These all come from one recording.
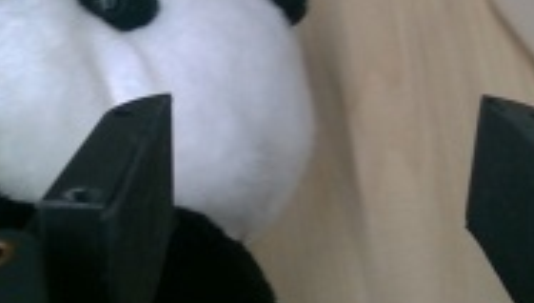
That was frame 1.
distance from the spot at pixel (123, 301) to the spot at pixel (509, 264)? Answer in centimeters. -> 5 cm
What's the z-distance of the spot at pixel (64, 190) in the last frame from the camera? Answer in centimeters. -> 7 cm
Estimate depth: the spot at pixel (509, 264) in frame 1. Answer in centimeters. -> 9 cm
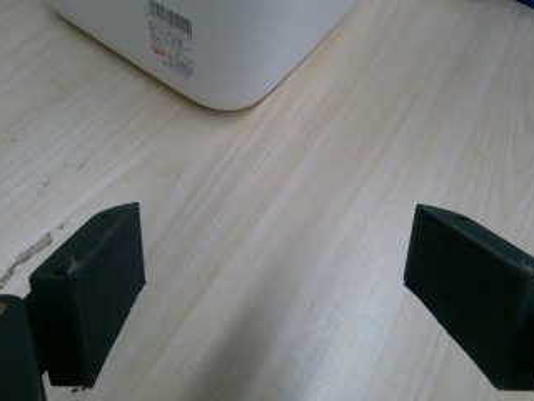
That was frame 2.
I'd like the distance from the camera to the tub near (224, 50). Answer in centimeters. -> 17 cm
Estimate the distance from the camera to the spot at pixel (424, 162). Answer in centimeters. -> 23 cm
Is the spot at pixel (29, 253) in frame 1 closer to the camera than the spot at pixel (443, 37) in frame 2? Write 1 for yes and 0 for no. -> 1
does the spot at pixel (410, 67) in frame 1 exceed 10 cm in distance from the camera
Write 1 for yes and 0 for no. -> 1
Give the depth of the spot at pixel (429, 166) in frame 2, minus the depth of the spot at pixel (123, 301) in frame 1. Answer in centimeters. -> 16 cm
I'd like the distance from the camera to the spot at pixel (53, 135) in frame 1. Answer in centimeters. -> 16 cm
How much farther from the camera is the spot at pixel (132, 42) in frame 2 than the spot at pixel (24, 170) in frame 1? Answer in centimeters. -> 4 cm
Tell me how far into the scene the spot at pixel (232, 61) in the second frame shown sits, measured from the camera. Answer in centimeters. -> 17 cm
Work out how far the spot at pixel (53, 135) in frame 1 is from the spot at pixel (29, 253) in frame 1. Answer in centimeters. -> 9 cm
